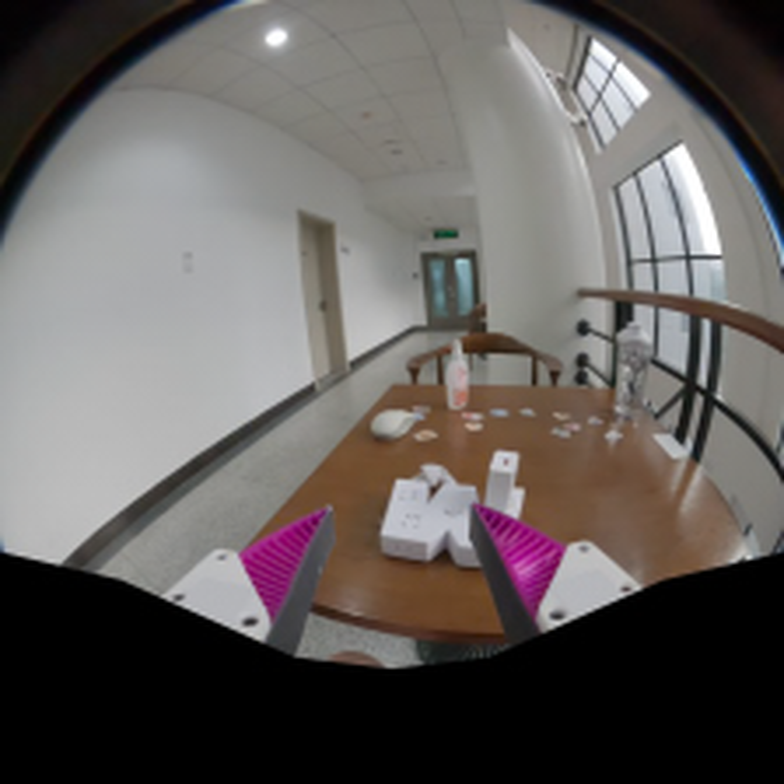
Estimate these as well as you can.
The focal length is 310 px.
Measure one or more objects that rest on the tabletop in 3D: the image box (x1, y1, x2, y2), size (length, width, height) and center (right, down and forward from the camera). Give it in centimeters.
- white box: [382, 480, 448, 560]; [9.8, 6.4, 3.4]; [2.9, 14.8, 32.1] cm

